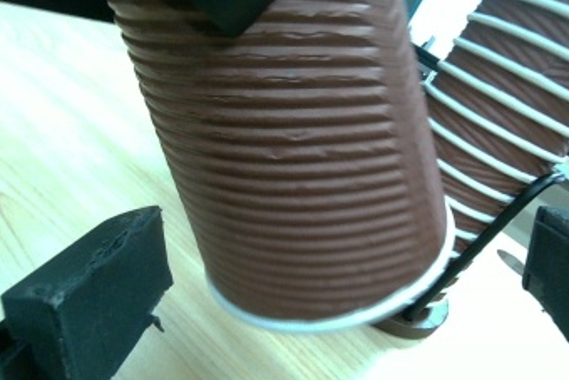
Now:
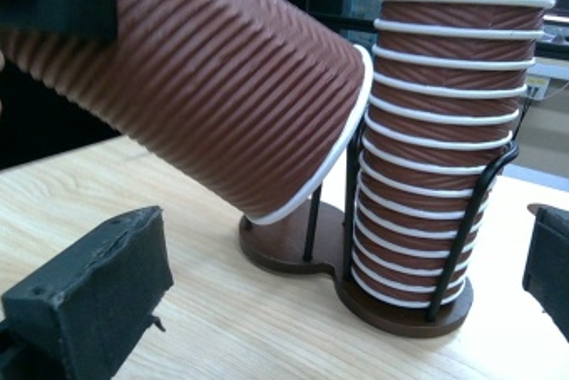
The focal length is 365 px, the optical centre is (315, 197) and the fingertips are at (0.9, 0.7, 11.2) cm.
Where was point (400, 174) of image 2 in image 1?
[449, 153]
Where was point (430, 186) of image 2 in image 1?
[475, 177]
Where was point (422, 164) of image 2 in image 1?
[478, 150]
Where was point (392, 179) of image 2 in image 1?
[437, 156]
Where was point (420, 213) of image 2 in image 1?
[452, 202]
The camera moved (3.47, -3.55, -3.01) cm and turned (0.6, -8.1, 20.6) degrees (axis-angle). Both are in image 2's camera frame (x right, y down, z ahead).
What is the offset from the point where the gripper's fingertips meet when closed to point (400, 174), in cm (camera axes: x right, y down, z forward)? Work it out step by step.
Same point in image 1: (449, 153)
Lens distortion: small
With the camera's turn undone = (449, 153) rotated by (-0.6, 8.1, -20.6) degrees = (484, 98)
Shift in x = 484 − 400 = 84 px
Pixels from centre = 484 − 315 = 169 px
Depth = (focal length × move right − pixels from centre × move ahead) ÷ shift = (365 × 3.47 − 169 × (-3.01)) ÷ 84 = (1266.55 − (-508.69)) ÷ 84 = 1775.24 ÷ 84 = 21.1 cm
Right of the camera = (x − centre x) × depth ÷ focal length = (400 − 315) × 21.1 ÷ 365 = 4.9 cm
Down from the camera = (y − centre y) × depth ÷ focal length = (174 − 197) × 21.1 ÷ 365 = -1.3 cm
Offset = (right, down, depth) − fingertips = (4.9, -1.3, 21.1) − (0.9, 0.7, 11.2) = (4.0, -2.0, 9.9) cm
Would closing now pinch that exact spot? no
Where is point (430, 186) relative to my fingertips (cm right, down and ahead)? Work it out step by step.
Same point in image 1: (475, 177)
Lens distortion: small
With the camera's turn undone = (475, 177) rotated by (-0.6, 8.1, -20.6) degrees = (521, 111)
Shift in x = 521 − 430 = 91 px
Pixels from centre = 521 − 315 = 206 px
Depth = (focal length × move right − pixels from centre × move ahead) ÷ shift = (365 × 3.47 − 206 × (-3.01)) ÷ 91 = (1266.55 − (-620.06)) ÷ 91 = 1886.61 ÷ 91 = 20.7 cm
Right of the camera = (x − centre x) × depth ÷ focal length = (430 − 315) × 20.7 ÷ 365 = 6.5 cm
Down from the camera = (y − centre y) × depth ÷ focal length = (186 − 197) × 20.7 ÷ 365 = -0.6 cm
Offset = (right, down, depth) − fingertips = (6.5, -0.6, 20.7) − (0.9, 0.7, 11.2) = (5.6, -1.3, 9.5) cm
Would closing now pinch that exact spot? no
